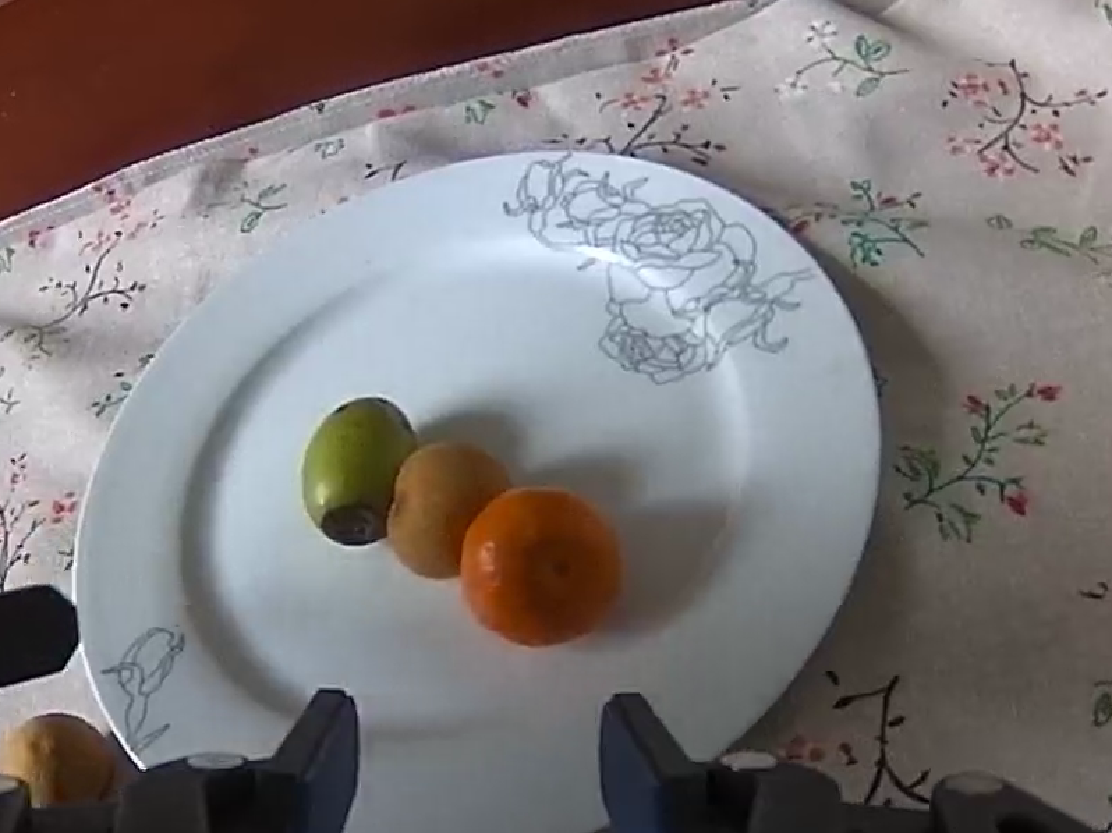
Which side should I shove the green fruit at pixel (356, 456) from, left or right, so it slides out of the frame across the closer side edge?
Right.
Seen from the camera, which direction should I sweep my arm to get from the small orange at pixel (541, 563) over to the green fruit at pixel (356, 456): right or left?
Left.
